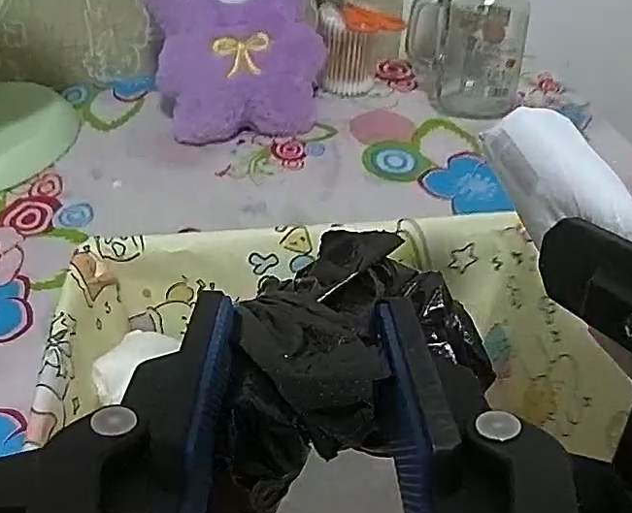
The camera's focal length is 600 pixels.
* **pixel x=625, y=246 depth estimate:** 104 millimeters
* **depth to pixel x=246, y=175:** 440 millimeters
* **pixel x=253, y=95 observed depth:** 450 millimeters
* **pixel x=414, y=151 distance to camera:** 466 millimeters
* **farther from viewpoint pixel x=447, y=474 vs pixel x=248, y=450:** Pixel x=248, y=450
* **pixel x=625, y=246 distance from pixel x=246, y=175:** 359 millimeters
